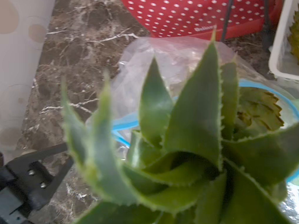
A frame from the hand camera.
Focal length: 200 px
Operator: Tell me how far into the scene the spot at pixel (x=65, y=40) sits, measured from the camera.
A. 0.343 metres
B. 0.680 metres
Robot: B.
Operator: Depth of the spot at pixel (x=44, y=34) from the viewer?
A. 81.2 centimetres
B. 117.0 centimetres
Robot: A.
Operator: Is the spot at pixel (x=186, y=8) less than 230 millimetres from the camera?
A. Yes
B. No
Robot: B.
